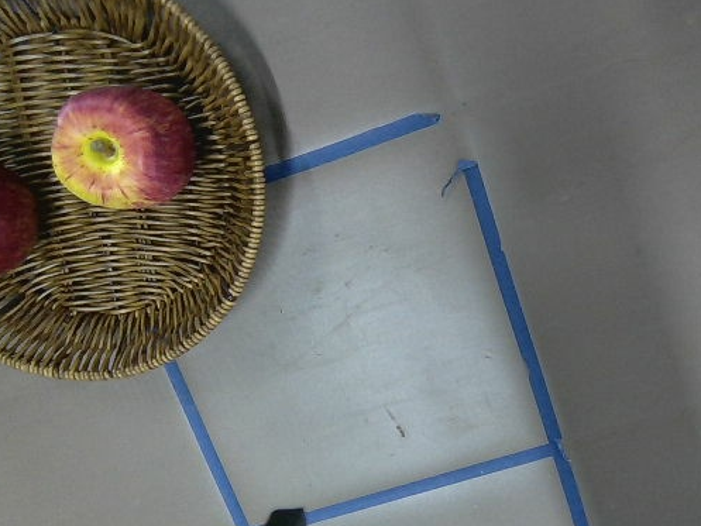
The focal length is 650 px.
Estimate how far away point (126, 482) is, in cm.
46.6
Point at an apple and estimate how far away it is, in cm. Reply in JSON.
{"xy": [123, 143], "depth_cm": 34.8}
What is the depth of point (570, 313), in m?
0.425
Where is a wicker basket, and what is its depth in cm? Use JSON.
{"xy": [117, 291], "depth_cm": 42.7}
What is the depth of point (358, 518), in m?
0.466
